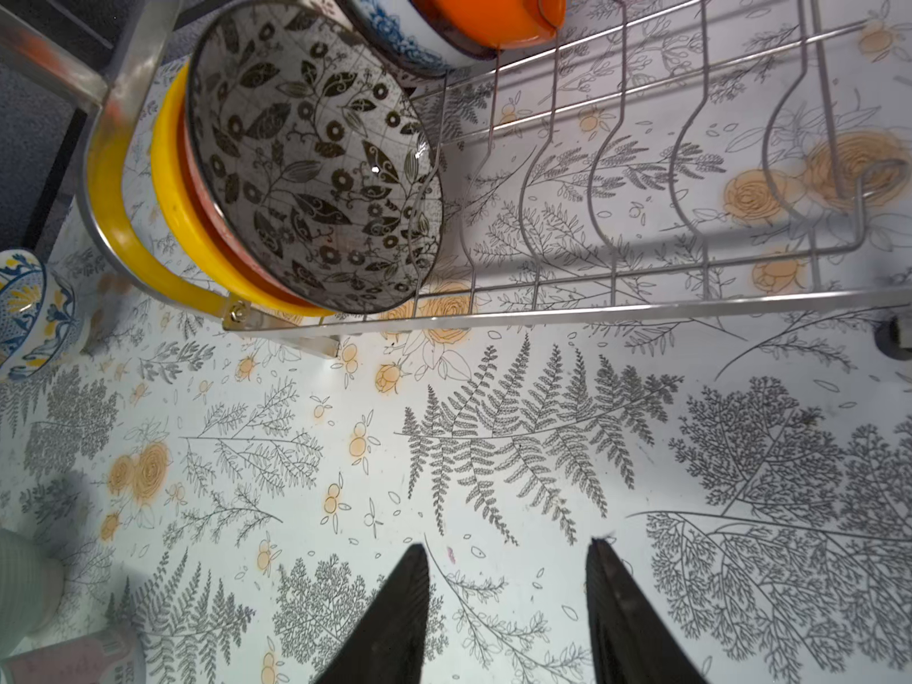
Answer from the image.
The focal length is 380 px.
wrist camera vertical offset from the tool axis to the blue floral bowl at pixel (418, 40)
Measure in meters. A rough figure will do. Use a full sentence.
On the wrist cam picture, the blue floral bowl at pixel (418, 40) is away from where the fingers aim, vertically, by 0.13 m up.
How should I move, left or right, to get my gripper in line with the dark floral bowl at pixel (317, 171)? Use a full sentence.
The lateral correction needed for the dark floral bowl at pixel (317, 171) is to the left.
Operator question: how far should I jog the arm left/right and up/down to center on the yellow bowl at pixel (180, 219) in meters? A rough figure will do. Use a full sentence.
For a straight-on approach to the yellow bowl at pixel (180, 219), shift the end effector 0.12 m left and 0.06 m up.
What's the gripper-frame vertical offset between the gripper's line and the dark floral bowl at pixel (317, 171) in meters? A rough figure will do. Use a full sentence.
The gripper's vertical error to the dark floral bowl at pixel (317, 171), expressed in its own frame, is 0.07 m up.
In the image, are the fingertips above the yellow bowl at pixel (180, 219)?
No.
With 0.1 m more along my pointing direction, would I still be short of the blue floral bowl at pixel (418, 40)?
Yes
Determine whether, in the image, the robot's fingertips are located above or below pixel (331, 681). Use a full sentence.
In the image, the robot's fingertips are above pixel (331, 681).
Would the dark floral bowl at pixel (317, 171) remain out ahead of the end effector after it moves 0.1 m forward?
Yes
